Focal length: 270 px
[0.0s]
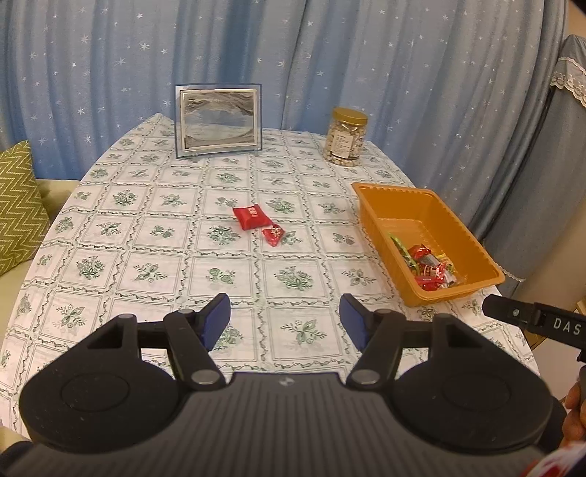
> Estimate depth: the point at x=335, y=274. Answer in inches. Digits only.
15.8
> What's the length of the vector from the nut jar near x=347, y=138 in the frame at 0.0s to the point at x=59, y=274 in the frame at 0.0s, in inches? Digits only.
26.7
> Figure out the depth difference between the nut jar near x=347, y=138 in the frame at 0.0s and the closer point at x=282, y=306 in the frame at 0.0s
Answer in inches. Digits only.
12.4
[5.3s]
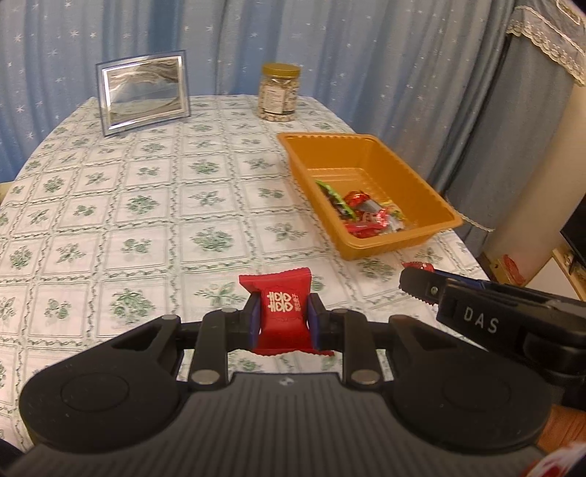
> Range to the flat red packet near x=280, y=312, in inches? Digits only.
5.5
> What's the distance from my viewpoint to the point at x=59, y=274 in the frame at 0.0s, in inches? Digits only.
11.7
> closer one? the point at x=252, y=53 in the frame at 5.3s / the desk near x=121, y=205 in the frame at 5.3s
desk near x=121, y=205 in the frame at 5.3s
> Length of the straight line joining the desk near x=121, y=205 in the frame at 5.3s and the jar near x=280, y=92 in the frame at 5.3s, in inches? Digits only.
17.6
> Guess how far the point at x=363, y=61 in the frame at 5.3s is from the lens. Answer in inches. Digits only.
34.9
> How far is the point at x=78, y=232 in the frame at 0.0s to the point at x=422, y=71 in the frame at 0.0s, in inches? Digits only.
46.3
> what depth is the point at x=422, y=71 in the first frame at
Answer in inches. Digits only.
32.7
